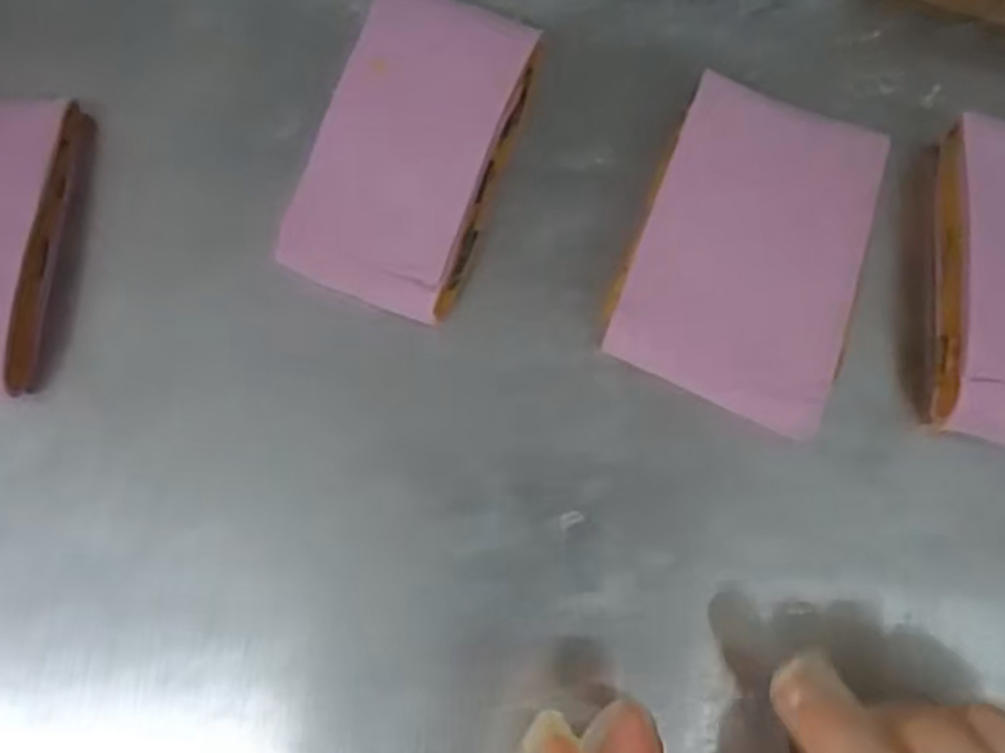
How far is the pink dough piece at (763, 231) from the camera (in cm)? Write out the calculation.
Opposite edges: (809, 112), (702, 397)
True size ≈ 9.7 cm
Apparent size = √((809 − 702)² + (397 − 112)²) = 304 px
Focal length ≈ 890 px
Depth = focal length × true size / apparent size = 890 × 9.7 / 304 = 28.4 cm
